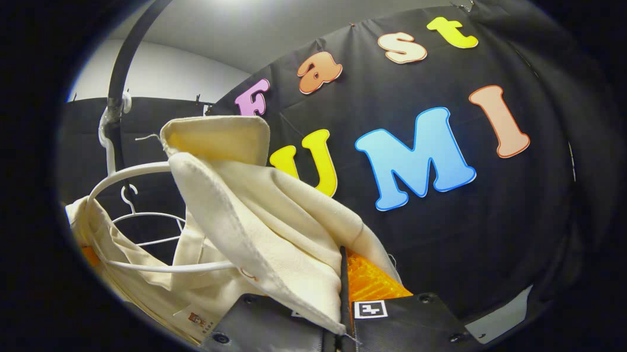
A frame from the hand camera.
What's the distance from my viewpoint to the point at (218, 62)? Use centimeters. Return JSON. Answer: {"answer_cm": 163.3}
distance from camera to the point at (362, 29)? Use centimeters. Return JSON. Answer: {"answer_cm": 63.9}
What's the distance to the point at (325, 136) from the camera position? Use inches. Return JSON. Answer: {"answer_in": 28.3}
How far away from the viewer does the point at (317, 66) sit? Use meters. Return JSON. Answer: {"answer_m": 0.744}
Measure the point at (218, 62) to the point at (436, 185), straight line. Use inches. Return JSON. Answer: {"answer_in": 96.7}
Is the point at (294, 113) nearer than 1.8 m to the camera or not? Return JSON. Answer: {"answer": true}
